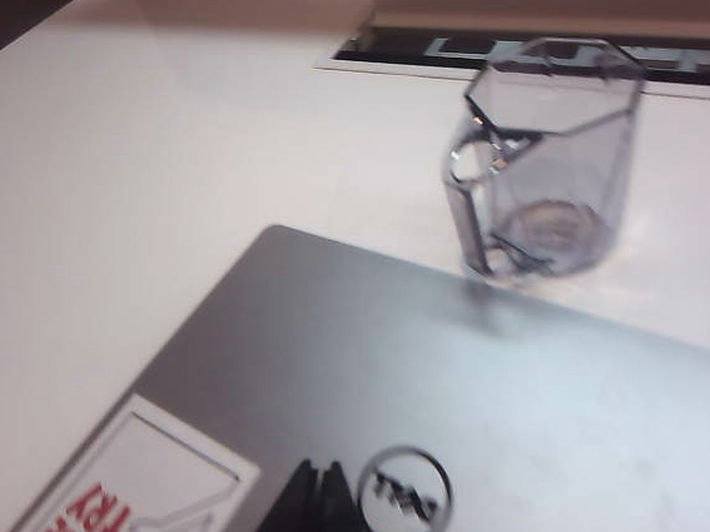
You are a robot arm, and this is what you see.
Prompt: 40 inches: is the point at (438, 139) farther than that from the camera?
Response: no

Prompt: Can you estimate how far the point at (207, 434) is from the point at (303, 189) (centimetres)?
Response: approximately 20.3 centimetres

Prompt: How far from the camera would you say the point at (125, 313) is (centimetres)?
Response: approximately 38.5 centimetres

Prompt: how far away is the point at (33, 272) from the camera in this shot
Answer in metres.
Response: approximately 0.442 metres

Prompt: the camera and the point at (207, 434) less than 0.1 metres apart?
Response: no

